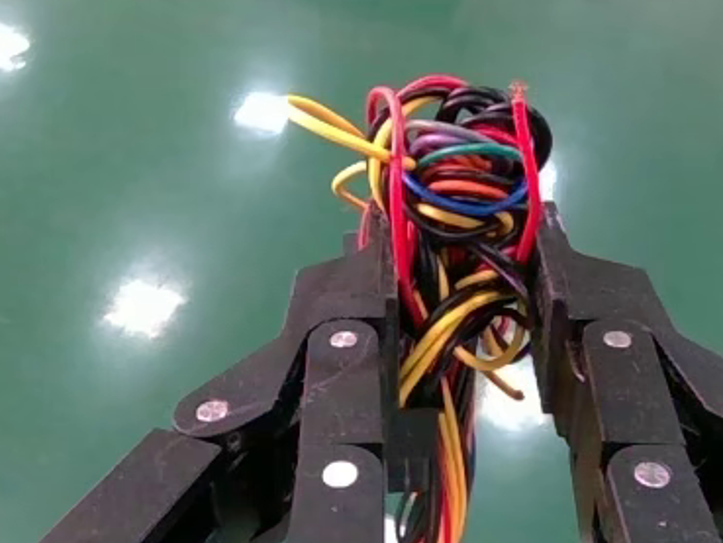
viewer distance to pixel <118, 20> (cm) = 246
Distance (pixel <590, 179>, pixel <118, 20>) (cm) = 142
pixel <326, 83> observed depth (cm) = 244
